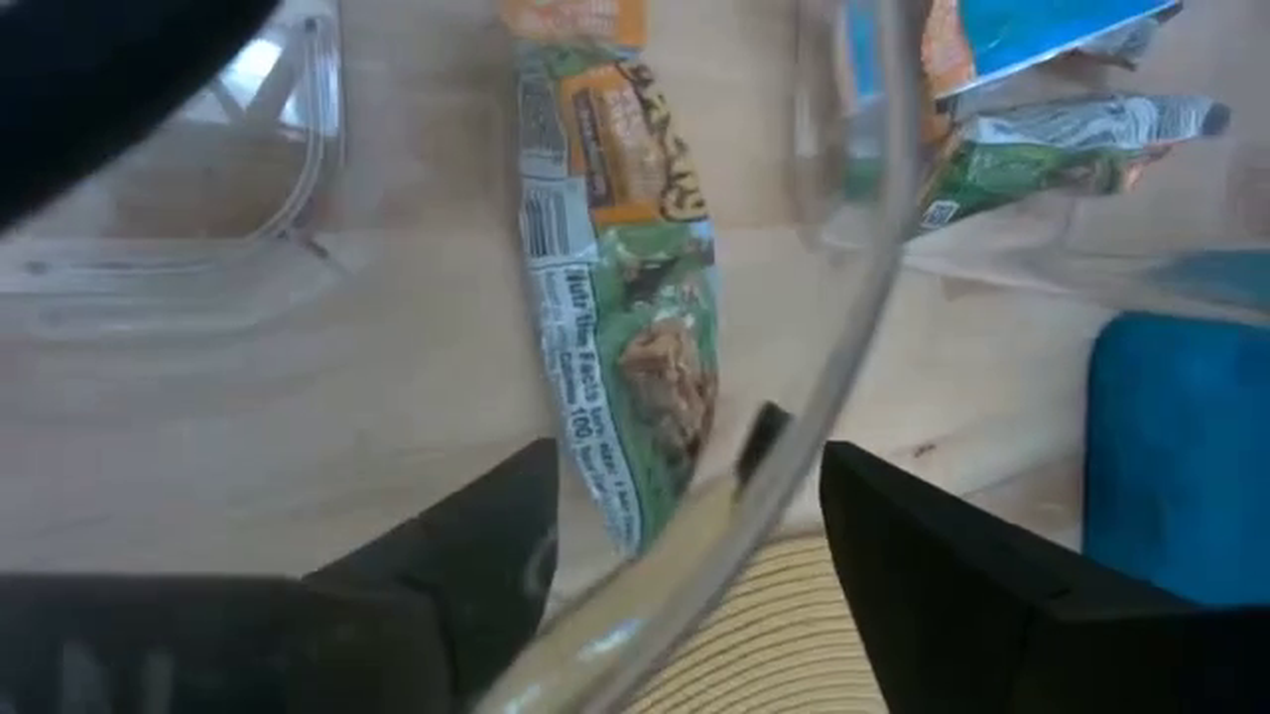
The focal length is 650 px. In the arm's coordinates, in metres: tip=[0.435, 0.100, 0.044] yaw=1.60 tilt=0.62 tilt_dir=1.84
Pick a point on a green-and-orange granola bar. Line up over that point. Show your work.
Green-and-orange granola bar: at (626, 338)
Spot straight below the gripper: (620, 438)
Offset right in the image ≈ 0.003 m
Offset up in the image ≈ 0.020 m
Image right, in the arm's axes = (cos(yaw), sin(yaw)) = (cos(1.60), sin(1.60)) = (-0.029, 1.000)
Image up, in the arm's axes = (-sin(yaw), cos(yaw)) = (-1.000, -0.029)
Move = offset right × image right + offset up × image up = 0.003 × (-0.029, 1.000) + 0.020 × (-1.000, -0.029) = (-0.020, 0.002) m
New position = tip + move = (0.435, 0.100) + (-0.020, 0.002) = (0.415, 0.102) m
Length of the move = √((-0.020)² + 0.002²) = 0.02010 m
Lined up before the move (within 0.02 m)? 0.02010 ≥ 0.02, so no
